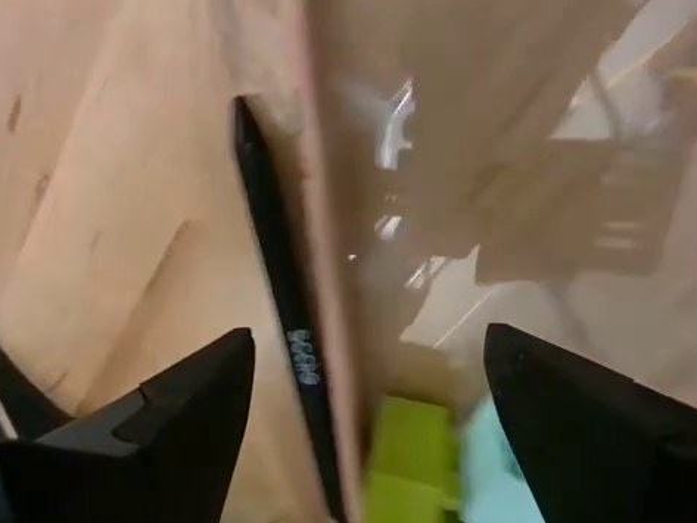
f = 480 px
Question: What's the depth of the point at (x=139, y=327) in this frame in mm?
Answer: 161 mm

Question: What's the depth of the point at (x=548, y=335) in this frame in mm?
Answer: 133 mm

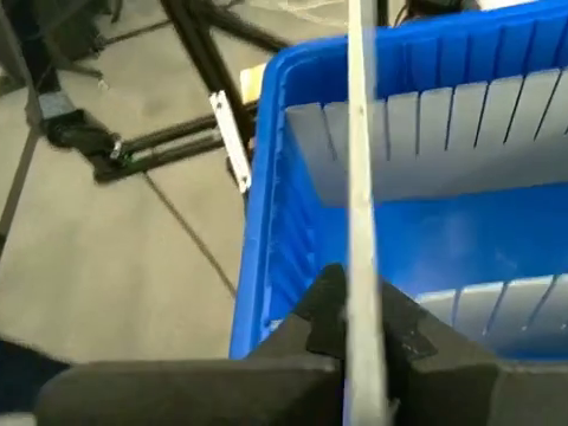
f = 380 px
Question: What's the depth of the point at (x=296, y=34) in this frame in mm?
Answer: 2015 mm

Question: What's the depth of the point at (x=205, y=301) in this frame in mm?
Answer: 1336 mm

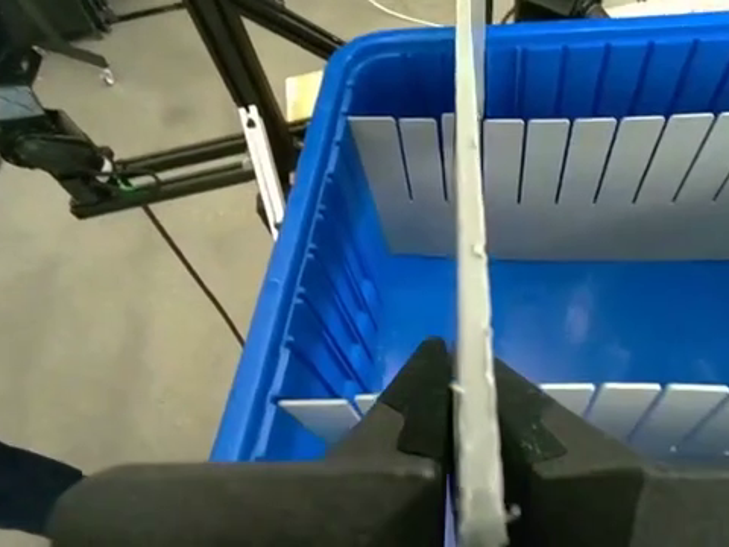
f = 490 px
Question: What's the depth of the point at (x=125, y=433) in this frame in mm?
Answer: 1283 mm

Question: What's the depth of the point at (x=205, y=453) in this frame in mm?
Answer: 1215 mm

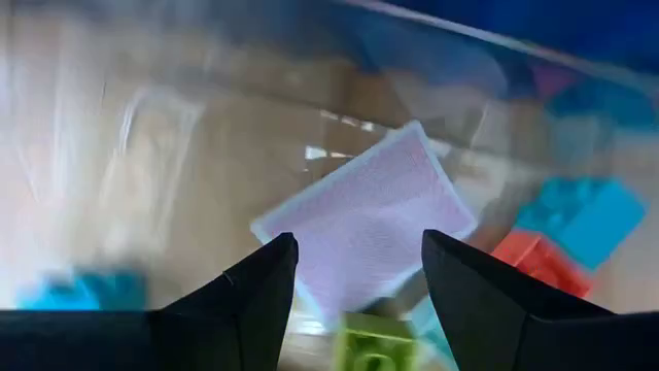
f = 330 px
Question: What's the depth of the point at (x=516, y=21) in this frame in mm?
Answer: 160 mm

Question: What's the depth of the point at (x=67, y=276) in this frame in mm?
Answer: 160 mm

